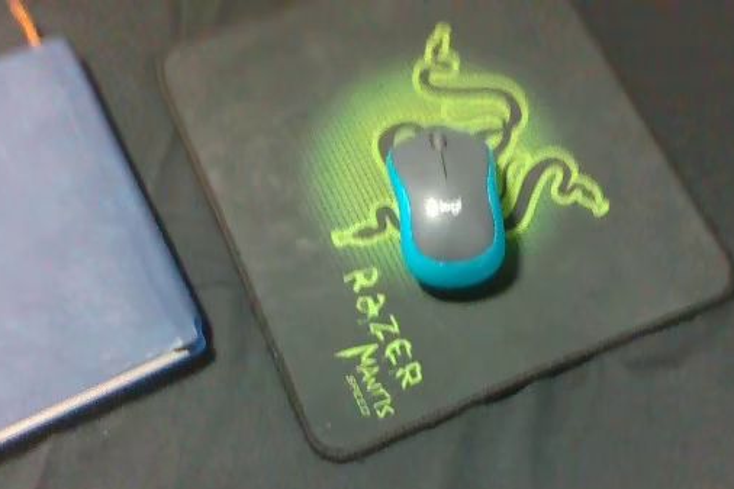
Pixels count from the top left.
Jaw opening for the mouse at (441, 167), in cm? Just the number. 5.4
